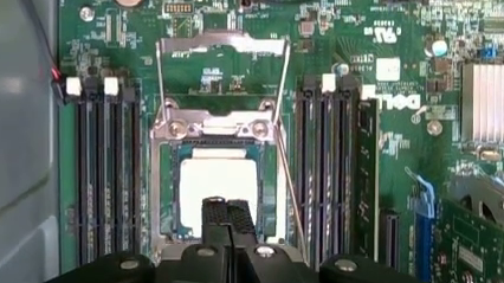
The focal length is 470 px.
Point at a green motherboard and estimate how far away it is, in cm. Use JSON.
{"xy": [330, 14], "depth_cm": 25.9}
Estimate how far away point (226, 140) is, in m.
0.258
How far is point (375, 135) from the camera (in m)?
0.229
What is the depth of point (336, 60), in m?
0.259
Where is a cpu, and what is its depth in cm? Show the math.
Position in the image: (205, 185)
Endpoints: (179, 197), (257, 197)
Apparent size = 257 - 179 = 78 px
Real size ≈ 4.3 cm
Distance from the camera = focal length * real size / apparent size = 470 * 4.3 / 78 = 25.9 cm
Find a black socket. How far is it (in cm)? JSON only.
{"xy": [219, 142], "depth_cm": 25.8}
